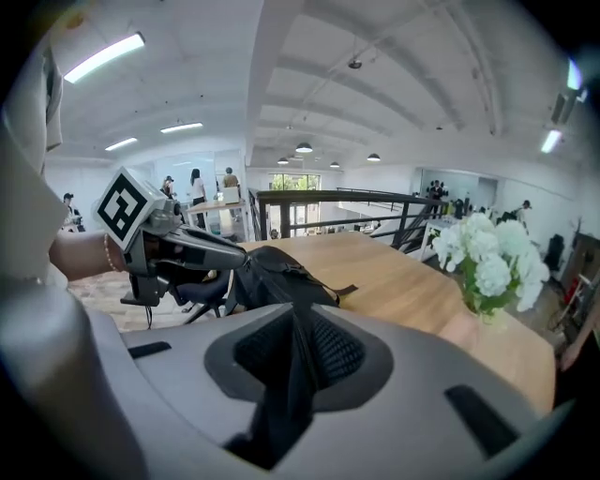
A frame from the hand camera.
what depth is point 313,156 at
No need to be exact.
546cm

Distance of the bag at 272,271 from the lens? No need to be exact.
26cm

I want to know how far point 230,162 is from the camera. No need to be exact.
420cm

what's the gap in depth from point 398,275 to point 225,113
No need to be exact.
245cm

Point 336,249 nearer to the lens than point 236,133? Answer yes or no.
yes

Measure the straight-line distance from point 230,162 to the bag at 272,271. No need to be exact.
527cm

